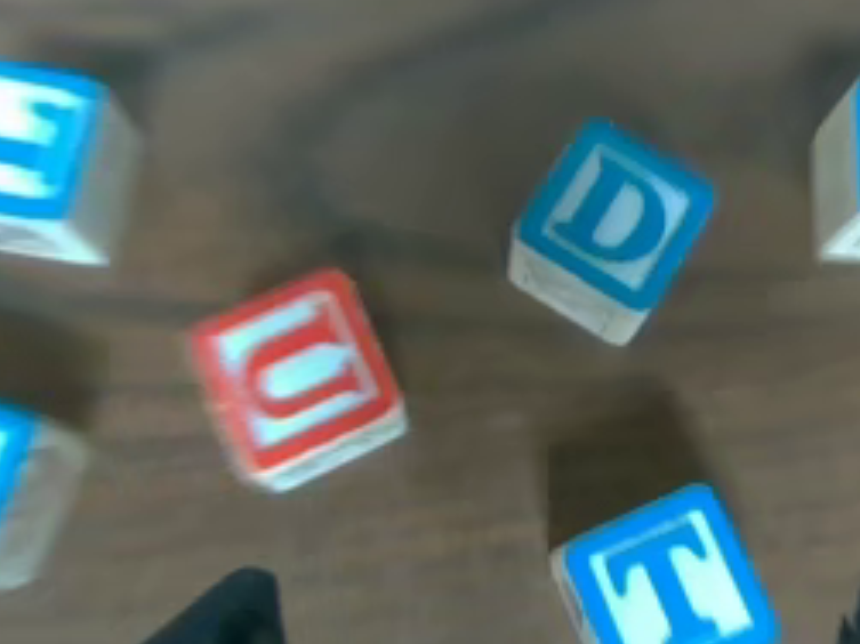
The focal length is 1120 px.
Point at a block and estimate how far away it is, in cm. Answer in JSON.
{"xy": [611, 220], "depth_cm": 21.1}
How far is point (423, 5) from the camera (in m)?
0.252
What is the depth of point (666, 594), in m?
0.191
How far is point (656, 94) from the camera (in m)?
0.250
